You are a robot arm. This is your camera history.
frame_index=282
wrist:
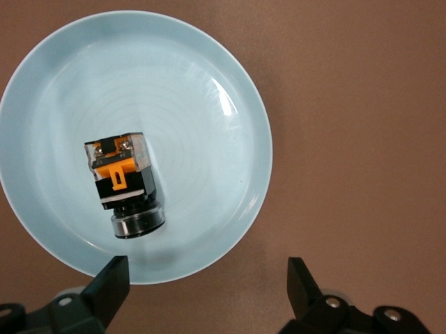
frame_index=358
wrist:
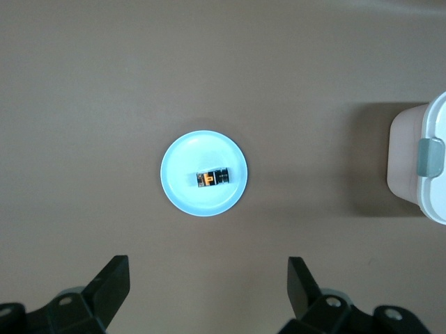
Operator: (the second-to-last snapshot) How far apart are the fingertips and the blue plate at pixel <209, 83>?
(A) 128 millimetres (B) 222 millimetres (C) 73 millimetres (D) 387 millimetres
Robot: A
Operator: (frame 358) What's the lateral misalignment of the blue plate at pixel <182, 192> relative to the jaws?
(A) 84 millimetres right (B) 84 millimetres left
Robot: B
